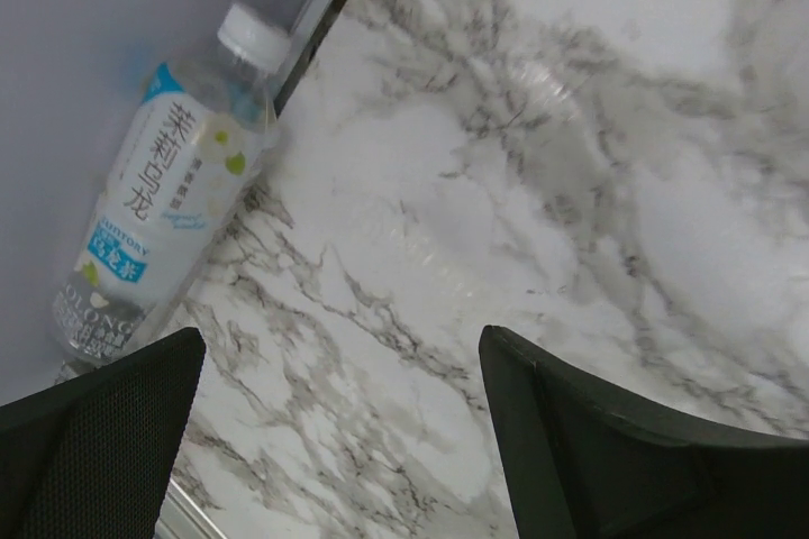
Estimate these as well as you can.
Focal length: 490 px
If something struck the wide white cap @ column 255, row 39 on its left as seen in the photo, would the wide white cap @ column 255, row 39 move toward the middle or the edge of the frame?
the middle
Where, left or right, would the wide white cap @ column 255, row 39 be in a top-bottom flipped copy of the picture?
left
